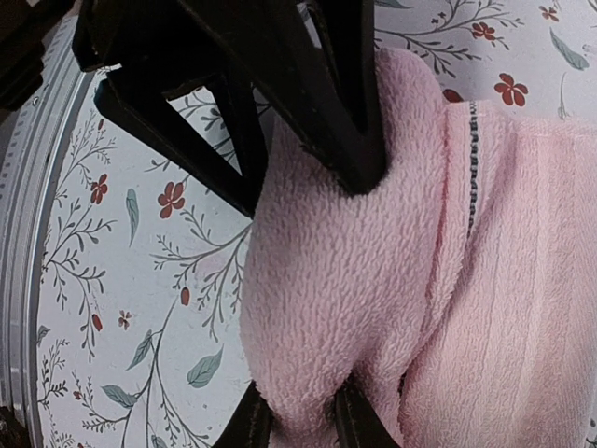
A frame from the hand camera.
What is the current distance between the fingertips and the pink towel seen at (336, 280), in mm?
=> 41 millimetres in a straight line.
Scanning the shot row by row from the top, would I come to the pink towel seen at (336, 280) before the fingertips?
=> Yes.
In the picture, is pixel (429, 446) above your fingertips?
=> No.
